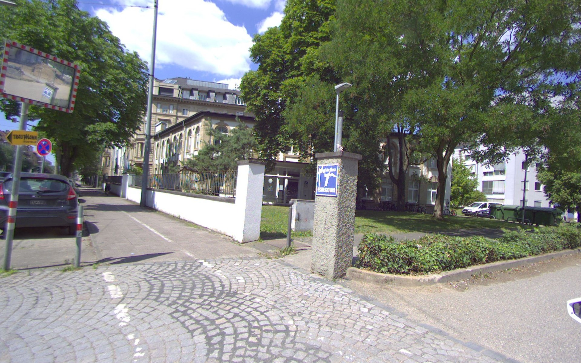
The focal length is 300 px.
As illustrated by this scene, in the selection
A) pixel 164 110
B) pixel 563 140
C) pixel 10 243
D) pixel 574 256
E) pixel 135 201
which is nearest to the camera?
pixel 10 243

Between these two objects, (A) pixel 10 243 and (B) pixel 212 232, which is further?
(B) pixel 212 232

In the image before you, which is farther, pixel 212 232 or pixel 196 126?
pixel 196 126

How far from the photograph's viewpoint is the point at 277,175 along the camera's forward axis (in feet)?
87.6

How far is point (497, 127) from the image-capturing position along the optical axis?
9467 mm

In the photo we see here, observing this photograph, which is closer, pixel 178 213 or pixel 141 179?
pixel 178 213

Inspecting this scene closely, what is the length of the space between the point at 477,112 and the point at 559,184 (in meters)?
35.2

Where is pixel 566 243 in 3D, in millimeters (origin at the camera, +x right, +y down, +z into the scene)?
(8940, 1882, 9727)

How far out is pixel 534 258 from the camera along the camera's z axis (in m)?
7.38

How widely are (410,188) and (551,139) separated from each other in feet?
68.2

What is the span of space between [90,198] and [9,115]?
16.9 m

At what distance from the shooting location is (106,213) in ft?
37.4

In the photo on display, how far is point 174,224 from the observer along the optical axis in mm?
9478

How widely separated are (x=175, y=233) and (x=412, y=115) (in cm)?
819

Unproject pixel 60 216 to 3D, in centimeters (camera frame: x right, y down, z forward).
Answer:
(-547, 74, 702)

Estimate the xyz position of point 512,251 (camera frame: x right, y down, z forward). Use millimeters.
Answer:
(5027, 1500, 6814)

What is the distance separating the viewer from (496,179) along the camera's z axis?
2037 inches

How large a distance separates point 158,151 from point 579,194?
166 feet

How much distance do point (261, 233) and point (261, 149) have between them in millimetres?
13368

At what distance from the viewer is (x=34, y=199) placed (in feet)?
22.2

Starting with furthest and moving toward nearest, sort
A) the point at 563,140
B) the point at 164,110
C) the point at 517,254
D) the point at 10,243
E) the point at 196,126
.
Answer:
the point at 164,110, the point at 196,126, the point at 563,140, the point at 517,254, the point at 10,243

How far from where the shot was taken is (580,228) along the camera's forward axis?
11046 mm

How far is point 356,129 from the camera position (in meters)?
13.1
